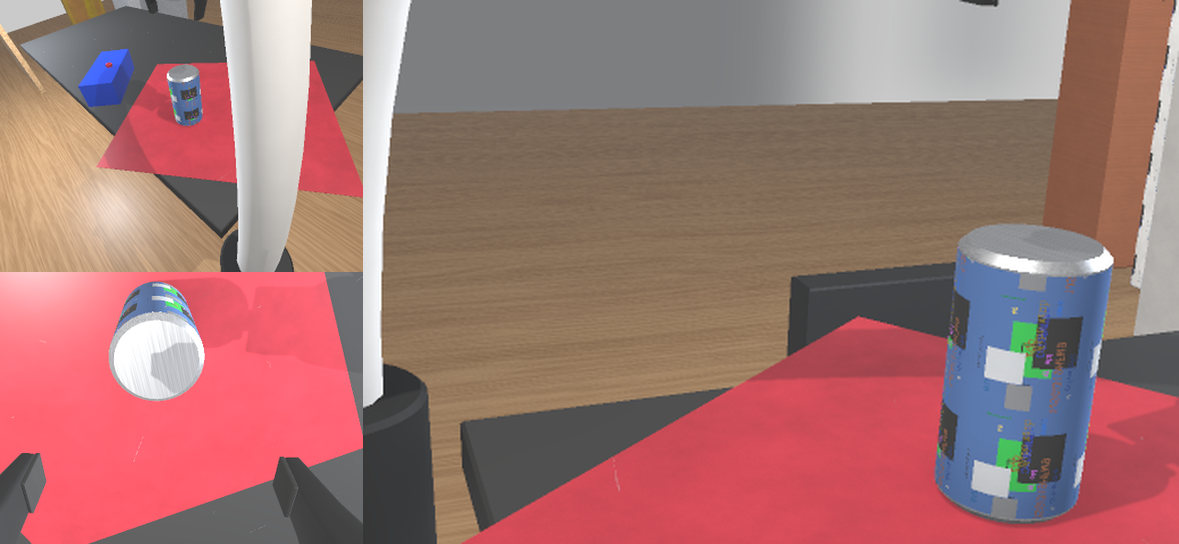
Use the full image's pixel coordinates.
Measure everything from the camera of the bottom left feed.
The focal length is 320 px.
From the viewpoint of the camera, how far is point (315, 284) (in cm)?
31.8

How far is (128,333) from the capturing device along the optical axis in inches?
8.06

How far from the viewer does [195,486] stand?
1.467 ft

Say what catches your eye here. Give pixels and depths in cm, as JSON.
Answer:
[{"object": "can", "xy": [156, 344], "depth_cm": 21.0}]

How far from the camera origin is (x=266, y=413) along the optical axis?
1.293ft

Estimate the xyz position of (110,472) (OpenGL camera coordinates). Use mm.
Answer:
(-93, -83, -424)

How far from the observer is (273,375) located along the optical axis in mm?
367

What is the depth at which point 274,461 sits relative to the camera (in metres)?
0.434

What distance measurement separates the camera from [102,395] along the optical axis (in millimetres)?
364

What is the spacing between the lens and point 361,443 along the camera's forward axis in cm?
42.8
